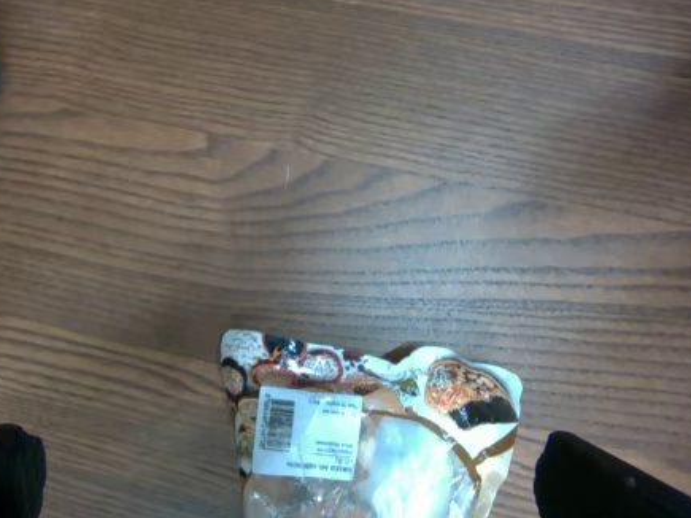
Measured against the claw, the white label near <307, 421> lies right.
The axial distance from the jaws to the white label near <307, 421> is 11.6 cm.
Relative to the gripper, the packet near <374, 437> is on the right.
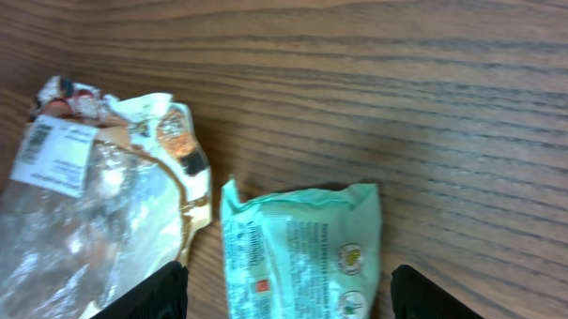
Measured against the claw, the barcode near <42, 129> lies left.
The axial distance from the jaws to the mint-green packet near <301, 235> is 2.9 cm.
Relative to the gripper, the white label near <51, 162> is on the left.
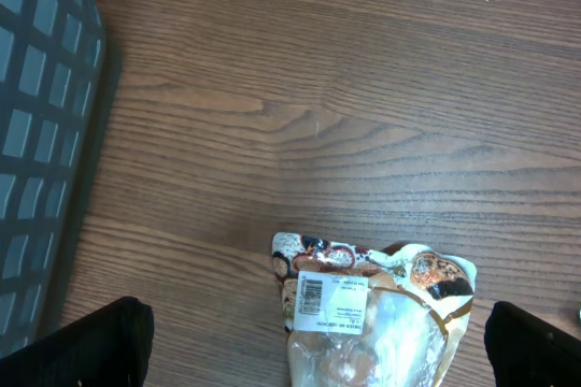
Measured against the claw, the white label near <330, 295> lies right.
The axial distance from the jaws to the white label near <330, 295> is 11.4 cm.
